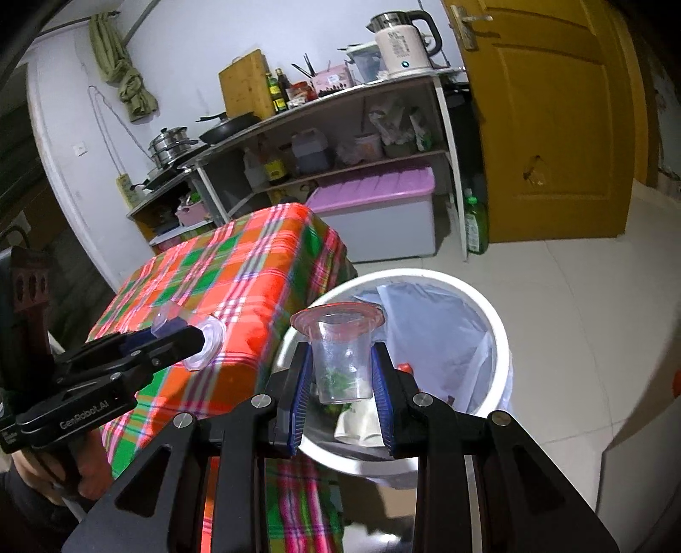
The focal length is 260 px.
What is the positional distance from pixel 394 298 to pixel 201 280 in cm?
31.1

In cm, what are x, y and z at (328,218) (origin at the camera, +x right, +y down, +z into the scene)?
(-3.9, -26.7, 101.5)

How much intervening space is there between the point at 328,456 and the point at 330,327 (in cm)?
13.4

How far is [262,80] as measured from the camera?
3.106 ft

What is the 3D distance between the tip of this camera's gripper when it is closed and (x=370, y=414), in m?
0.190

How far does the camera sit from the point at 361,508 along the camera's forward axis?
0.315 metres

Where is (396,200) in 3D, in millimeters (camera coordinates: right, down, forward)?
(209, -308, 899)

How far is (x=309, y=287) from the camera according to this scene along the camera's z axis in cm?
40.5

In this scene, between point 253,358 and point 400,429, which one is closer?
point 400,429

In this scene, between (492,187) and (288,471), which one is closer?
(288,471)

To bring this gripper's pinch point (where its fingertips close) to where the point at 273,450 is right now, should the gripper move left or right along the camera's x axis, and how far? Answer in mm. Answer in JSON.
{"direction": "left", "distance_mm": 20}

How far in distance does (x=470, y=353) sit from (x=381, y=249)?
84.2cm

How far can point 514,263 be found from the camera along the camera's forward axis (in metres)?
0.868

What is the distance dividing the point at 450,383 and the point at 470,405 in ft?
0.234

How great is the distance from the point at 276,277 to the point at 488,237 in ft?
3.163

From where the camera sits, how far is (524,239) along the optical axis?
2.978 feet

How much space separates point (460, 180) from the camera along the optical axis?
753mm

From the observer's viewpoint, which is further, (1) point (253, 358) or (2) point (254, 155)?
(2) point (254, 155)

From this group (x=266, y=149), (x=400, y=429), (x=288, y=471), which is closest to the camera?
(x=400, y=429)

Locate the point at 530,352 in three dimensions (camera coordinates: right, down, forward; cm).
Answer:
(56.3, 19.5, 60.3)

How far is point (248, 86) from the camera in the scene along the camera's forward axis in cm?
98.2

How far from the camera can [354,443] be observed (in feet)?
0.835

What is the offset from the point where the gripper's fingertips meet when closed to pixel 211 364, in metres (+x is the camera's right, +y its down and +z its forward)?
(-0.133, 0.045, 0.111)

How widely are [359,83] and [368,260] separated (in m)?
0.759

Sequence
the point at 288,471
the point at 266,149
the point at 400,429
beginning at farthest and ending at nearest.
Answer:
the point at 266,149
the point at 288,471
the point at 400,429

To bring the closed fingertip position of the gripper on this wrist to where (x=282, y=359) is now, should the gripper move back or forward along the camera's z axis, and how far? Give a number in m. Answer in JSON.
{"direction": "forward", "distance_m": 0.150}

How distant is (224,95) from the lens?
1.049m
